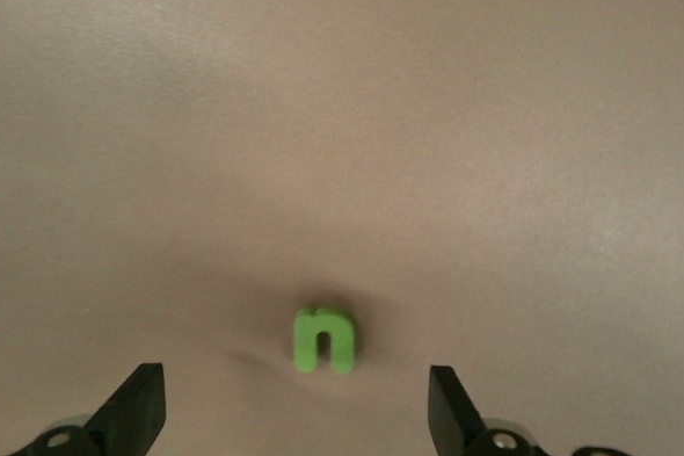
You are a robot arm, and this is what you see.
how far ahead along the gripper direction is the small green letter @ (312, 320)
Use m.
0.011 m
Distance and direction, both horizontal and vertical, from the gripper's aim to the small green letter @ (312, 320)? Use m.
right 0.006 m, then up 0.023 m
